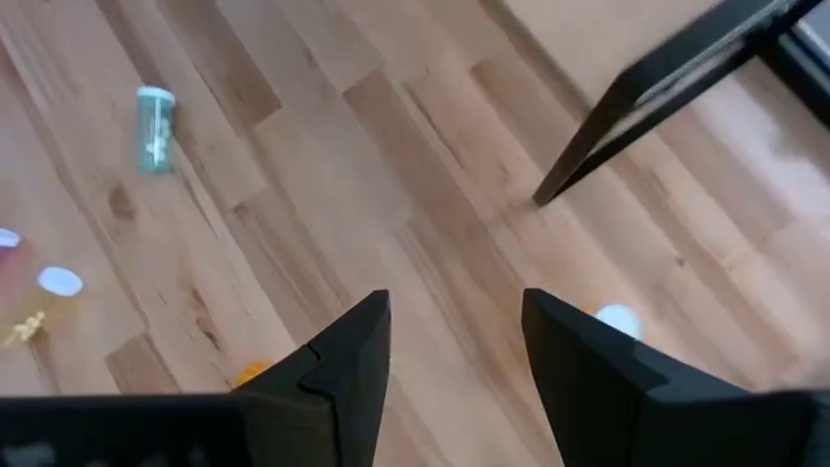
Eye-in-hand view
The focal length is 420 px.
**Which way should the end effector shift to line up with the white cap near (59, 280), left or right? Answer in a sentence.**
Compared with the jaws, the white cap near (59, 280) is off to the left.

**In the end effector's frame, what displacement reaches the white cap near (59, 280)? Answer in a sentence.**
It's 0.291 meters to the left, 0.090 meters down and 0.190 meters forward.

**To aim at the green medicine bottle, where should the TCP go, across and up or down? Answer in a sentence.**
Before approaching the green medicine bottle, the arm must first move 0.220 meters to the left and 0.040 meters up.

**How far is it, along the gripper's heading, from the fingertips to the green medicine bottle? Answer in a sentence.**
Only counting the approach direction, the green medicine bottle is forward of the fingertip plane by 0.247 meters.

